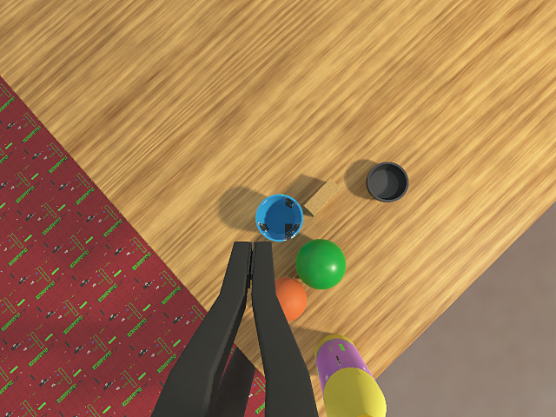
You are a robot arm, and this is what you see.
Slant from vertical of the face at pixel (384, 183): 90 deg
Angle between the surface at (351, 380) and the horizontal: 62 deg
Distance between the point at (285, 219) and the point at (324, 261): 10 cm
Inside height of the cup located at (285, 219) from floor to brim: 4 cm
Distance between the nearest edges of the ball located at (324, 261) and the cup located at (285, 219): 2 cm
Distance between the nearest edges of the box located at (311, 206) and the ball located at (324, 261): 3 cm
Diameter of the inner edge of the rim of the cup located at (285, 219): 6 cm
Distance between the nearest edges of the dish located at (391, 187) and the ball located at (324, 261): 9 cm
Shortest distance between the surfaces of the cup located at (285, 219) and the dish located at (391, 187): 10 cm
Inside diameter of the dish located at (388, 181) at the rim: 5 cm
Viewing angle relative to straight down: 6 deg
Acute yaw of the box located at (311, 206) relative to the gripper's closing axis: 46 deg
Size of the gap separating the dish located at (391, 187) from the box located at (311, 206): 4 cm
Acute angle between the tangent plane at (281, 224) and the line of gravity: 90 deg
